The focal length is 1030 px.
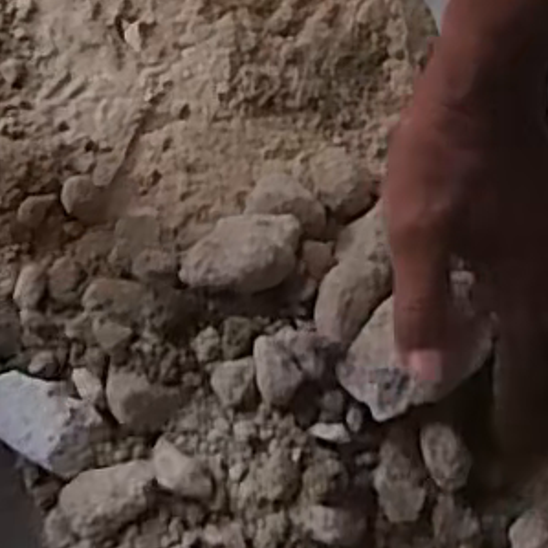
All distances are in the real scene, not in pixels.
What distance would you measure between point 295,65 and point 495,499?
0.764 ft

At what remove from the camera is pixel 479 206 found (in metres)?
0.38

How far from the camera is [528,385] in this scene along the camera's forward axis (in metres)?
0.43

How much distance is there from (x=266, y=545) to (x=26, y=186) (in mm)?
198

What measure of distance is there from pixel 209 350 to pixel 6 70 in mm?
185

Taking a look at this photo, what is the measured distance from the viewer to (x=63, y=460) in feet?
1.42

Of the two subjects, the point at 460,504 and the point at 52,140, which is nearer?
the point at 460,504

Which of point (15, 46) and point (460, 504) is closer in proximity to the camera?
point (460, 504)

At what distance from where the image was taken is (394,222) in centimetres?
39.0

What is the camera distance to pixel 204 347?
0.43 meters

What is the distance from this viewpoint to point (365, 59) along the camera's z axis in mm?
528

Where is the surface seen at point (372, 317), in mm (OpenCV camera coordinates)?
(41, 18, 423)

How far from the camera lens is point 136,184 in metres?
0.49

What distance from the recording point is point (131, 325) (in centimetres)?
44.4

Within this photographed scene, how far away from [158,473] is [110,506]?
24 millimetres

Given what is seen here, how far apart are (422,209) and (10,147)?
0.700ft

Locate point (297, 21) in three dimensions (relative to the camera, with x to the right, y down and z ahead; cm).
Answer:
(1.2, -13.0, 53.0)

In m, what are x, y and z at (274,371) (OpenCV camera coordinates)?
(0.000, 0.039, 0.413)

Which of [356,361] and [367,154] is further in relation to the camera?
[367,154]

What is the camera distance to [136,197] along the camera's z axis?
487 mm

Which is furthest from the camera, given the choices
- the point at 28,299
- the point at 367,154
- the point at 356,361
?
the point at 367,154

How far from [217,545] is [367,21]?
10.74 inches

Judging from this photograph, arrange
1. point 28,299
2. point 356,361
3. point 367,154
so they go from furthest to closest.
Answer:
point 367,154, point 28,299, point 356,361
